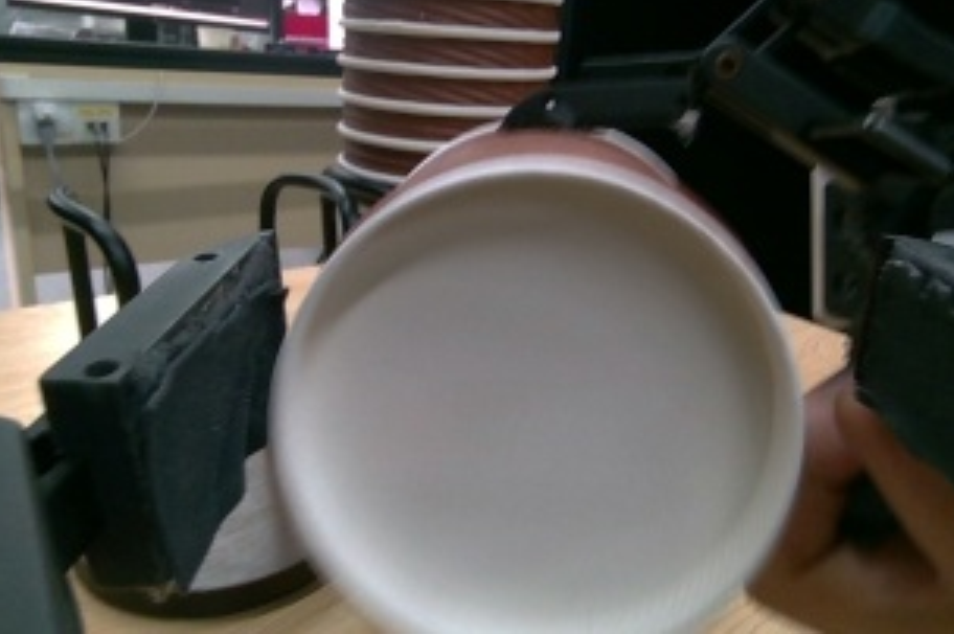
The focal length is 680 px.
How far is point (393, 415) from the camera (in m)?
0.073
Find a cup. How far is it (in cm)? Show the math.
Location: (535, 403)
Endpoints: (274, 382), (798, 382)
Size in the image = 798 - 274 = 524 px
Physical size ~ 5.5 cm
Depth = focal length * physical size / size in the image = 680 * 5.5 / 524 = 7.1 cm
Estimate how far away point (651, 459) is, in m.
0.073
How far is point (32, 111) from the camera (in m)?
1.258
